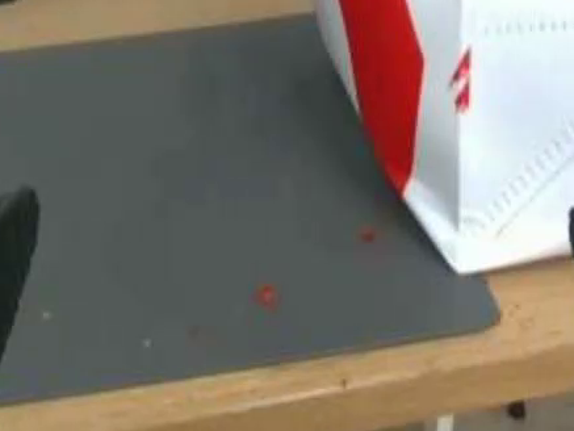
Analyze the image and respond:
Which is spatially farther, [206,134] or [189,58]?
[189,58]

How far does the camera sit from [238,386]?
0.283 meters

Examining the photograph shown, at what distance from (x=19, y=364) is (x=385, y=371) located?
0.555 ft

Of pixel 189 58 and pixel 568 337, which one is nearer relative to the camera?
pixel 568 337

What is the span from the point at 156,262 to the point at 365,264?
11.4 centimetres

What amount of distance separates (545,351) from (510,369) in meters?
0.017

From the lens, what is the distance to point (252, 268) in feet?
1.124

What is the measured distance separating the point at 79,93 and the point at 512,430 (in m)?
1.188

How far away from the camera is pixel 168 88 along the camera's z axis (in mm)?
529

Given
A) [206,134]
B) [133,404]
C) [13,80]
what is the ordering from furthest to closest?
1. [13,80]
2. [206,134]
3. [133,404]

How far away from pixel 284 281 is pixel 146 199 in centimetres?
11.3

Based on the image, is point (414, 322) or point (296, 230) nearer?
point (414, 322)

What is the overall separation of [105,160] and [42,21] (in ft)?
1.004

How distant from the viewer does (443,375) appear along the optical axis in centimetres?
28.8

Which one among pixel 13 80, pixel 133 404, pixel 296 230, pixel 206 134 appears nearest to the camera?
pixel 133 404

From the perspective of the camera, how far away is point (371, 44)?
336 mm

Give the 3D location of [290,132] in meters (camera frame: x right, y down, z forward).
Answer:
(0.002, -0.045, 0.459)

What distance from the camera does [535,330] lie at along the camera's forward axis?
0.993 ft

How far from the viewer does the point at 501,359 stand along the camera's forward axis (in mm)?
291

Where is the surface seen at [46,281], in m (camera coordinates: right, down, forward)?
(-0.131, 0.027, 0.337)

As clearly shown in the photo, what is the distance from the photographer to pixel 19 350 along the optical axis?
0.978 feet

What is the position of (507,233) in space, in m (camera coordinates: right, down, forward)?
(0.109, 0.007, 0.323)

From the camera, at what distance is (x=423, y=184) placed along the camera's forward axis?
337mm
